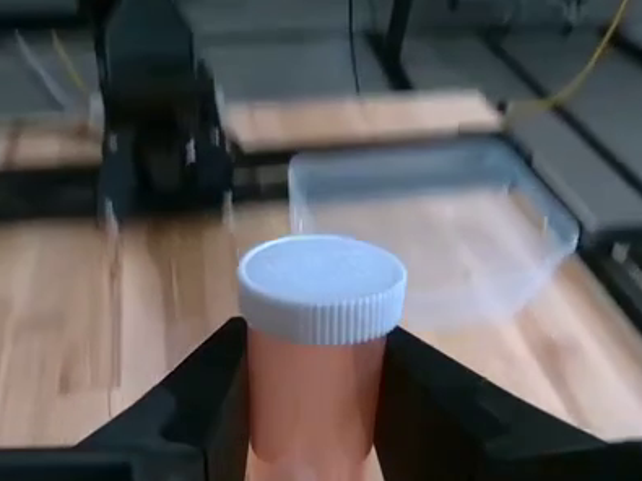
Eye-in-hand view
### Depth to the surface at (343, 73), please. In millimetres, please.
2516

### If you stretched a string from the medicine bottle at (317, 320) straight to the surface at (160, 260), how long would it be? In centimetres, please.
38

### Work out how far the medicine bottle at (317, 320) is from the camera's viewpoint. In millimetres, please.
80

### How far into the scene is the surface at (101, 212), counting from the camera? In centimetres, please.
44

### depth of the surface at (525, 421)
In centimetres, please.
7

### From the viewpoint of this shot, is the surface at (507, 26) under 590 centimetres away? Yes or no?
yes

